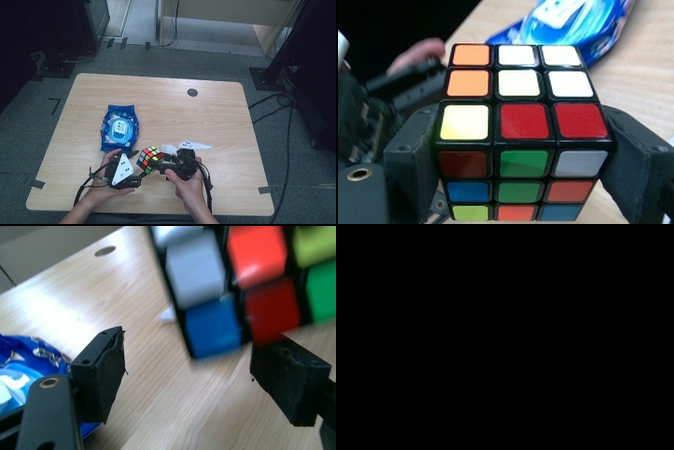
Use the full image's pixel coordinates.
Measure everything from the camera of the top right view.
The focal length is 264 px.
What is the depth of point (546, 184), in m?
0.095
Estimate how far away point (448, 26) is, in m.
0.744
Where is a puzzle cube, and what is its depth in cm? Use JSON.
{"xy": [521, 127], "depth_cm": 8.5}
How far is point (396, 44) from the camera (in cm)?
67.0
